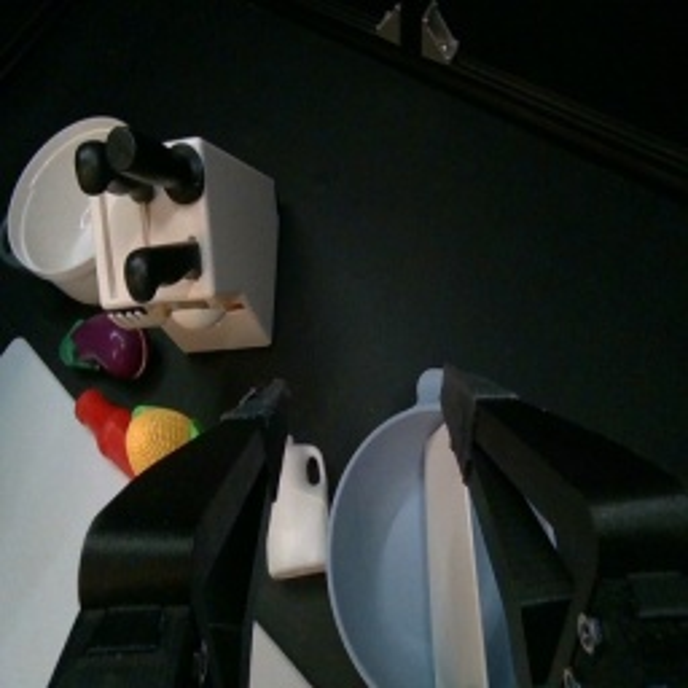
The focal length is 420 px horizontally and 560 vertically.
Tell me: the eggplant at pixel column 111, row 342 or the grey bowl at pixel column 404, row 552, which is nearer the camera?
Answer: the grey bowl
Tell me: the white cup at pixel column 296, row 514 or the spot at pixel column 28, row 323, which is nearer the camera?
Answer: the white cup at pixel column 296, row 514
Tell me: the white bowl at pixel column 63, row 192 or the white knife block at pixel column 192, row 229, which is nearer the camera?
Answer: the white knife block
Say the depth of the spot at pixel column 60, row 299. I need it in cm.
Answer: 43.9 centimeters
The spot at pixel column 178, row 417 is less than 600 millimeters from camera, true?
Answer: yes
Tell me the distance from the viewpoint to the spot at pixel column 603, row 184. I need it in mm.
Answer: 358 millimeters
